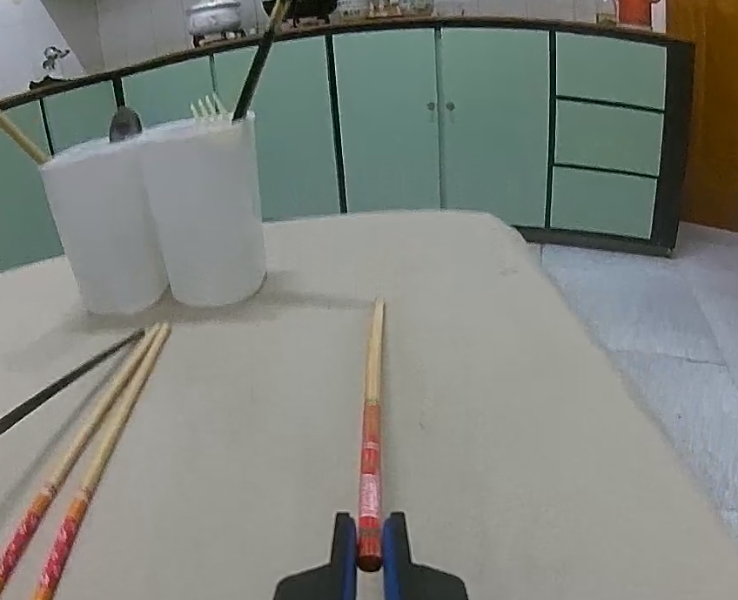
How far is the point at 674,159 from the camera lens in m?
1.536

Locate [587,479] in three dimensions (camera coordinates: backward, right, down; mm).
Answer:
(-193, 89, 69)

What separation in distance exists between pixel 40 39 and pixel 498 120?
214.7 cm

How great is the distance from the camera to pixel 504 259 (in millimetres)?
393

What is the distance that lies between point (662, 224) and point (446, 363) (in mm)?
1710

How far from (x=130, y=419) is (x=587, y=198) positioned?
173.8cm

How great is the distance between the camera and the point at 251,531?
182 millimetres

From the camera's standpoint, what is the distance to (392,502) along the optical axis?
19.1 cm

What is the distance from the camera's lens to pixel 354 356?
287 millimetres

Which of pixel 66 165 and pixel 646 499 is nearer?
pixel 646 499

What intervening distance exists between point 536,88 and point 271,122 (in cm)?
94.1

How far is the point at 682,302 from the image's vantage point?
1411 mm

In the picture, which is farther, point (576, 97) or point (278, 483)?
point (576, 97)

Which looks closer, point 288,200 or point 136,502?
point 136,502

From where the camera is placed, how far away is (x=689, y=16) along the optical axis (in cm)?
170.1

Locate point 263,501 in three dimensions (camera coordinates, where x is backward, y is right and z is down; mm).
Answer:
(-196, -42, 78)

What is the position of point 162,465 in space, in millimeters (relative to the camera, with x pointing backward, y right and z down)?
(-218, -93, 71)

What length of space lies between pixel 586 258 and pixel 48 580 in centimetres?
177.9

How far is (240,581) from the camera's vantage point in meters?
0.162

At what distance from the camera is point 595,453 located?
0.207 metres

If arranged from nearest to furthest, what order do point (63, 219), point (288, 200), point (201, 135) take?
point (201, 135) → point (63, 219) → point (288, 200)

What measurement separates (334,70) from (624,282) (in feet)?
3.877

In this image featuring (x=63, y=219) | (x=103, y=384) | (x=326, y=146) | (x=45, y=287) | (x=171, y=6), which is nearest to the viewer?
(x=103, y=384)
